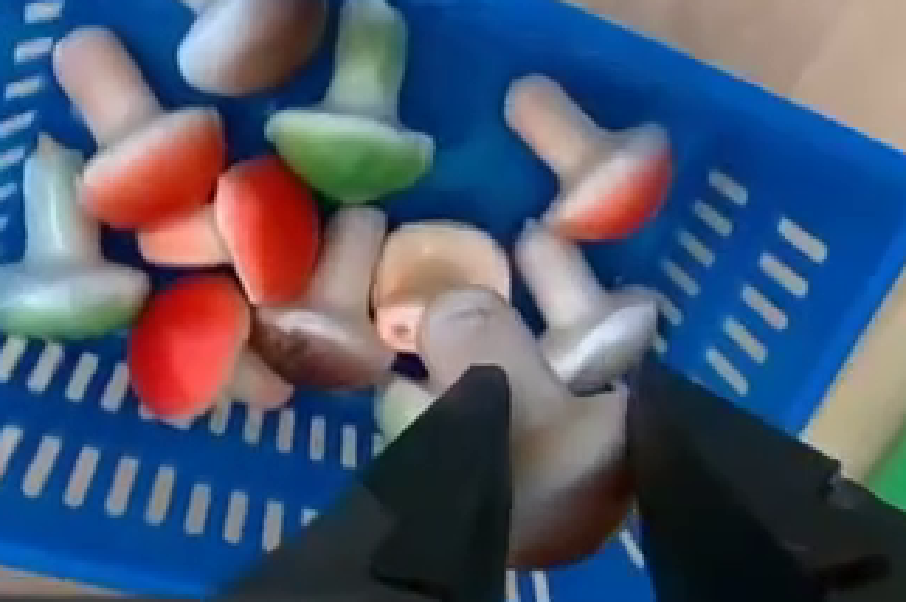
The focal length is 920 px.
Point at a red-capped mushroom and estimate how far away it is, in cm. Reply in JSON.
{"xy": [611, 164], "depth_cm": 16.2}
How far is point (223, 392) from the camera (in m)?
0.173
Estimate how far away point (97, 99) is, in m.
0.159
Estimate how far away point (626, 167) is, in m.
0.162
